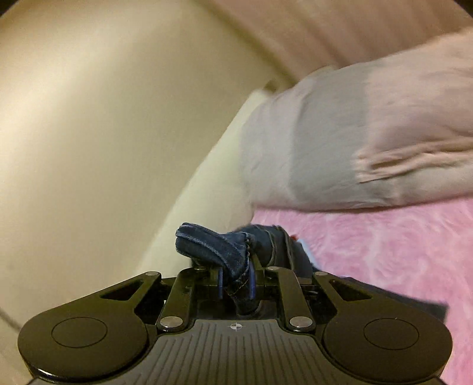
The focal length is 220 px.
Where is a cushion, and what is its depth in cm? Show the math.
Location: (214, 199)
Edges: (192, 176), (252, 217)
Size in pixels = √((252 - 192)² + (217 - 176)²) = 73 px
Physical size ≈ 30.9 cm
Distance from the camera = focal length × physical size / size in pixels = 220 × 30.9 / 73 = 93.1 cm
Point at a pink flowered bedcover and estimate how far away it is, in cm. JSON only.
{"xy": [416, 251], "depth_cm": 33.4}
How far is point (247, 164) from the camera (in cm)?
77.8
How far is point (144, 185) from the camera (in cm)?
94.0
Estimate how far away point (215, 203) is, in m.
0.88
